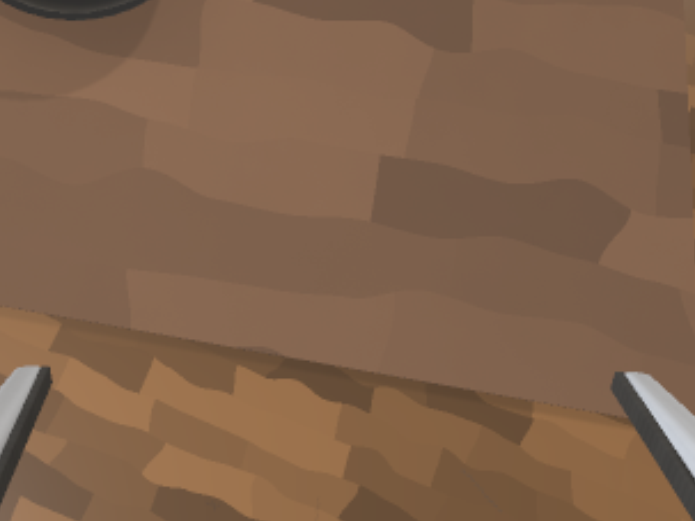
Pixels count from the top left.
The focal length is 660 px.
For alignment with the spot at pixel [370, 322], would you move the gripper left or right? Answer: right
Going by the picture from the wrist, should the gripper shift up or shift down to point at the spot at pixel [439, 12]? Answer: up
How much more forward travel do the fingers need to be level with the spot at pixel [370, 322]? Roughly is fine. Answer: 3 inches
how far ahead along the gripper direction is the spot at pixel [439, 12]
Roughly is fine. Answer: 7 inches
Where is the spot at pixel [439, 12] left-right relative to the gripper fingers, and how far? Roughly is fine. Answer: right: 2 inches
